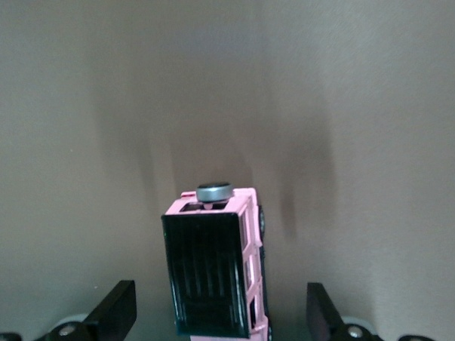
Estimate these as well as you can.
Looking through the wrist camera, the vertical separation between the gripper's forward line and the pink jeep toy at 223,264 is 0.019 metres up.
